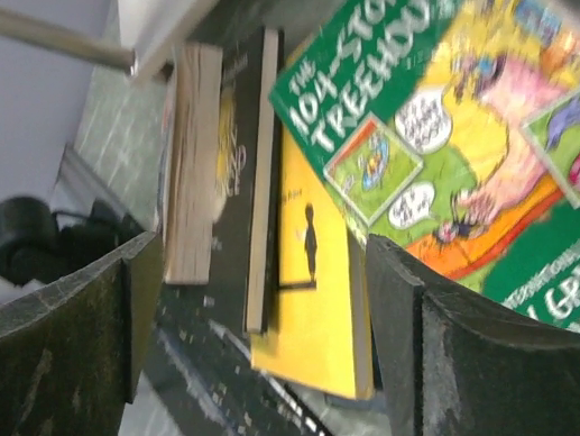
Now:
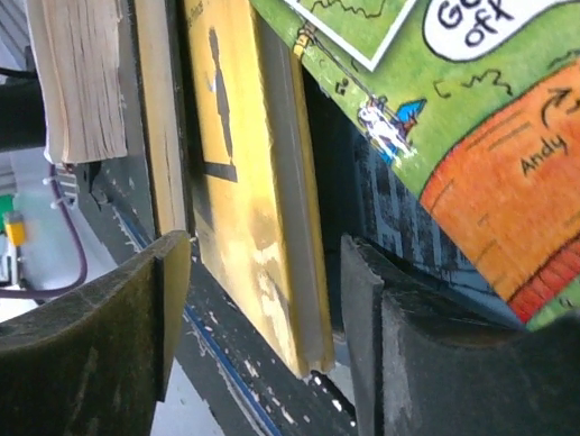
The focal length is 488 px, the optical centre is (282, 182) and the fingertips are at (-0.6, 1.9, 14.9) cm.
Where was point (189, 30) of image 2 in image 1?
[283, 205]
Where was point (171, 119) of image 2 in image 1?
[262, 255]
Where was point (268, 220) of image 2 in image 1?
[340, 314]
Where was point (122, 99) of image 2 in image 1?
[214, 243]
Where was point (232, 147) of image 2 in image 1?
[315, 269]
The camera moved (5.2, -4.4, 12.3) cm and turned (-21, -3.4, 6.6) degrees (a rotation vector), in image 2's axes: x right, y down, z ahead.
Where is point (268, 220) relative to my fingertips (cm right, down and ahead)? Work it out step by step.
In image 1: (340, 314)
Lens distortion: small
Corrected for the turn = (340, 314) rotated by (21, 3.4, -6.6) degrees = (372, 124)
Parallax in x = 372 − 268 = 104 px
Pixels from centre = 372 − 282 = 90 px
Depth = (focal length × move right − pixels from centre × move ahead) ÷ parallax = (488 × 5.2 − 90 × 12.3) ÷ 104 = (2537.6 − 1107) ÷ 104 = 1430.6 ÷ 104 = 13.8 cm
Right of the camera = (x − centre x) × depth ÷ focal length = (268 − 282) × 13.8 ÷ 488 = -0.4 cm
Down from the camera = (y − centre y) × depth ÷ focal length = (220 − 182) × 13.8 ÷ 488 = 1.1 cm
Offset = (right, down, depth) − fingertips = (-0.4, 1.1, 13.8) − (-0.6, 1.9, 14.9) = (0.2, -0.8, -1.1) cm
Is that point where the fingertips would close? maybe
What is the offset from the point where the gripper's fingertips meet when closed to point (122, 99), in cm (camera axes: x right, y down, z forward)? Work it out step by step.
In image 1: (214, 243)
Lens distortion: small
Corrected for the turn = (214, 243) rotated by (21, 3.4, -6.6) degrees = (240, 68)
Parallax in x = 240 − 122 = 118 px
Pixels from centre = 240 − 282 = -42 px
Depth = (focal length × move right − pixels from centre × move ahead) ÷ parallax = (488 × 5.2 − (-42) × 12.3) ÷ 118 = (2537.6 − (-516.6)) ÷ 118 = 3054.2 ÷ 118 = 25.9 cm
Right of the camera = (x − centre x) × depth ÷ focal length = (122 − 282) × 25.9 ÷ 488 = -8.5 cm
Down from the camera = (y − centre y) × depth ÷ focal length = (99 − 182) × 25.9 ÷ 488 = -4.4 cm
Offset = (right, down, depth) − fingertips = (-8.5, -4.4, 25.9) − (-0.6, 1.9, 14.9) = (-7.9, -6.3, 11.0) cm
Is that point where the fingertips would close? no
